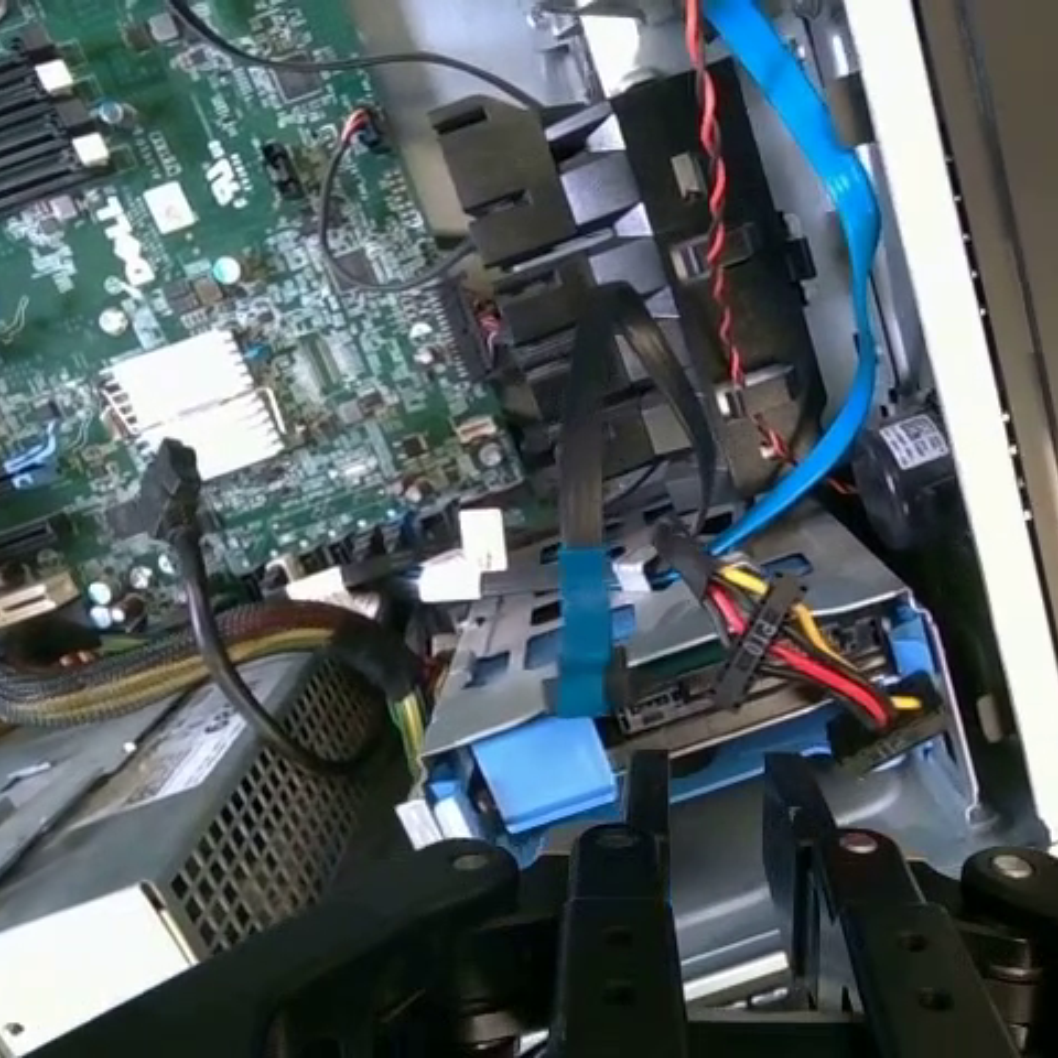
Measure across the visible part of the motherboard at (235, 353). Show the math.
Physical size ~ 16.8 cm
Endpoints: (235, 62), (235, 574)
Size in the image = 574 - 62 = 512 px
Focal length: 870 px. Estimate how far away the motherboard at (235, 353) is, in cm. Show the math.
Depth = focal length * physical size / size in the image = 870 * 16.8 / 512 = 28.5 cm
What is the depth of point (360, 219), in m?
0.281
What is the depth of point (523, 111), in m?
0.207
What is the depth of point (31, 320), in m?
0.282
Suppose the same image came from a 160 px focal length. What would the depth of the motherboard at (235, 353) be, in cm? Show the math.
Depth = focal length * physical size / size in the image = 160 * 16.8 / 512 = 5.2 cm
